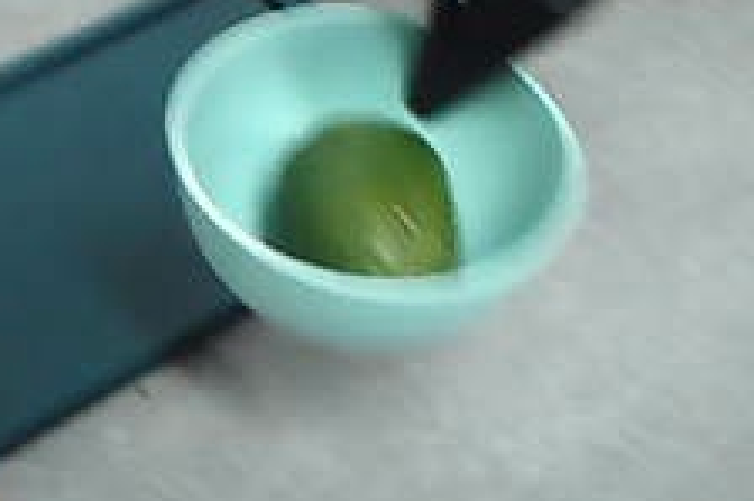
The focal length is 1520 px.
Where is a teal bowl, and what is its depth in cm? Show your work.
Location: (291, 72)
Opposite edges: (170, 100), (548, 261)
Apparent span = √((548 - 170)² + (261 - 100)²) = 411 px
Physical span ≈ 12.9 cm
Distance = focal length × physical span / apparent span = 1520 × 12.9 / 411 = 47.7 cm
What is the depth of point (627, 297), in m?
0.57
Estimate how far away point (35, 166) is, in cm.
59.2
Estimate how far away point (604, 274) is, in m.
0.58
